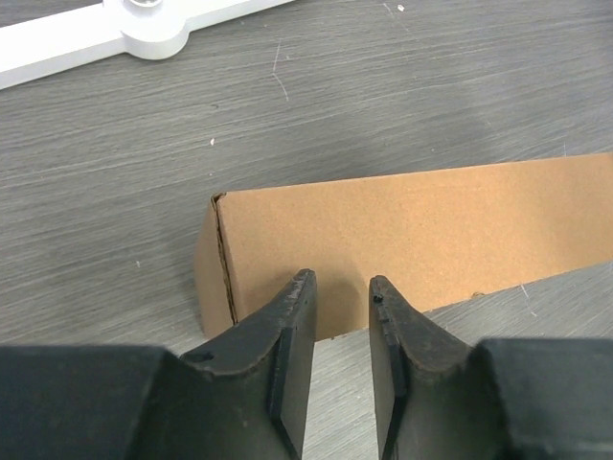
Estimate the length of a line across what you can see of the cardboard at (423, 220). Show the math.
Actual size ≈ 5.9 cm
Edge pixels: (419, 173), (433, 308)
Size in the image = √((433 - 419)² + (308 - 173)²) = 136 px
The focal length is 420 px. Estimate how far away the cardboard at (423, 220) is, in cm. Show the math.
Depth = focal length · actual size / size in the image = 420 · 5.9 / 136 = 18.2 cm
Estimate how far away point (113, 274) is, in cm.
29.4
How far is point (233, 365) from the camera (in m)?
0.069
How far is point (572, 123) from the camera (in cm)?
51.6
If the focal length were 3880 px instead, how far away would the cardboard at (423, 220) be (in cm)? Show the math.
Depth = focal length · actual size / size in the image = 3880 · 5.9 / 136 = 168.3 cm
